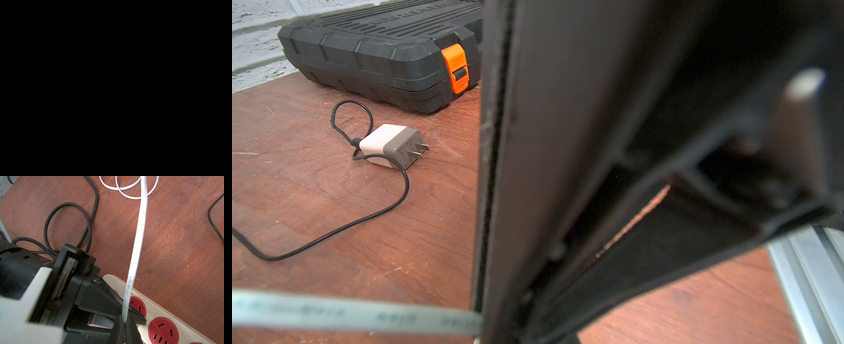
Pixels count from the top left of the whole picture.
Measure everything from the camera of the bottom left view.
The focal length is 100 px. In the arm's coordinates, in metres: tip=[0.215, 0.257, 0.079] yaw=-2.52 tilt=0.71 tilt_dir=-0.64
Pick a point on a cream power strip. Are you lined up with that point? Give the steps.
Cream power strip: at (179, 324)
Spot straight below the gripper: (134, 309)
Offset right in the picture ≈ 0.057 m
Offset up in the picture ≈ -0.014 m
Picture right, in the arm's axes = (cos(yaw), sin(yaw)) = (cos(-2.52), sin(-2.52)) = (-0.813, -0.582)
Picture up, in the arm's axes = (-sin(yaw), cos(yaw)) = (0.582, -0.813)
Move = offset right × picture right + offset up × picture up = 0.057 × (-0.813, -0.582) + (-0.014) × (0.582, -0.813) = (-0.054, -0.022) m
Goal = tip + move = (0.215, 0.257) + (-0.054, -0.022) = (0.161, 0.235) m
Distance to move = √((-0.054)² + (-0.022)²) = 0.058 m
Lined up (within 0.02 m)? 0.058 ≥ 0.02, so no
